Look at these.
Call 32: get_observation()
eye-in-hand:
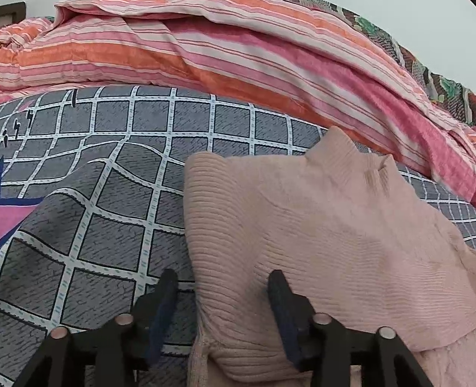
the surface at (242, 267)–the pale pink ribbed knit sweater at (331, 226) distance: 91 millimeters
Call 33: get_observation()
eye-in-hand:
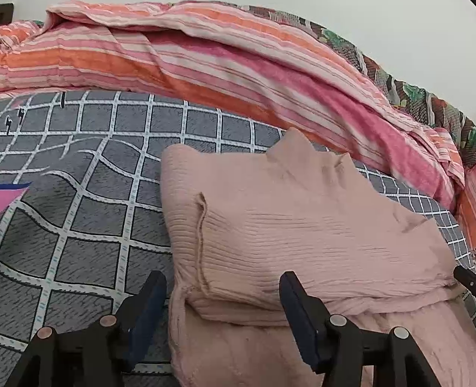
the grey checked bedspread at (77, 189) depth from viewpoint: 136 millimeters
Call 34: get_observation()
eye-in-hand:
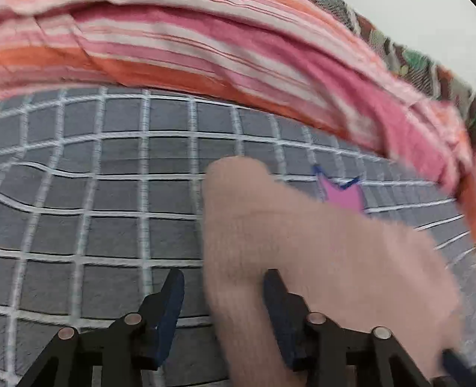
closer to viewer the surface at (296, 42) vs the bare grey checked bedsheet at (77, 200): the bare grey checked bedsheet at (77, 200)
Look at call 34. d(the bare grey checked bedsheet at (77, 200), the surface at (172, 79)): 174 millimeters
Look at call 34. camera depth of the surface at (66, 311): 83 millimeters
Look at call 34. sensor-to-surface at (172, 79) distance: 234 millimeters
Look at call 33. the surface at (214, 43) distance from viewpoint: 293 millimeters
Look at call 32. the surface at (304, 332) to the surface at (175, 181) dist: 146 millimeters
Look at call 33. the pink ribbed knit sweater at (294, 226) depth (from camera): 164 millimeters
